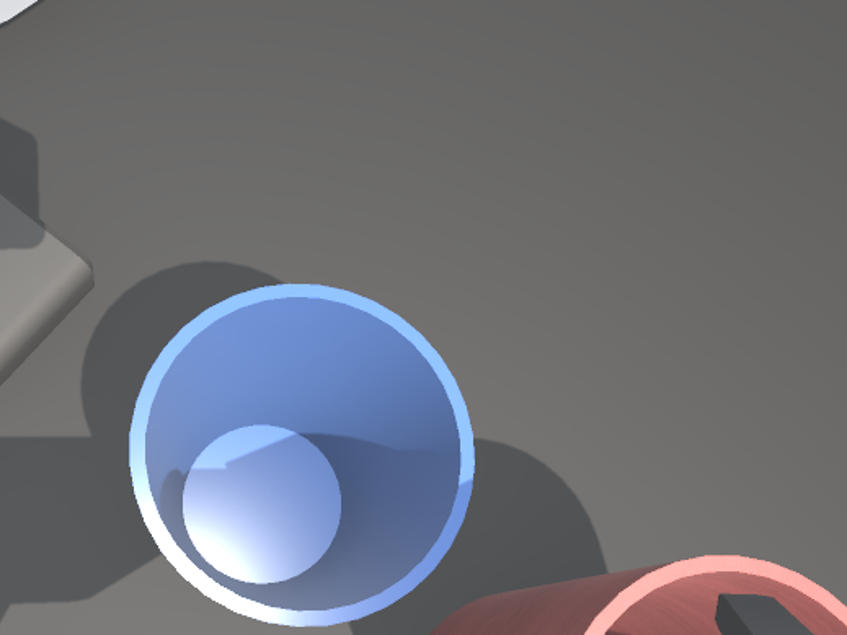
Tell me how much farther the gripper must advance to line up with the cup at pixel (302, 454).
14.0 cm
From where the fingers are now, what move reaches the surface at (583, 230)? Give all three directions.
right by 7.7 cm, up by 2.1 cm, forward by 20.2 cm
What left-right shift would put the TCP in line with the cup at pixel (302, 454)?
left by 1.3 cm
Up or down, and how much, to bring the fingers in line with the surface at (191, 598) in the wrist camera picture?
down by 6.5 cm
Give me the side offset to the surface at (191, 598), measured from the fingertips.
left by 4.2 cm
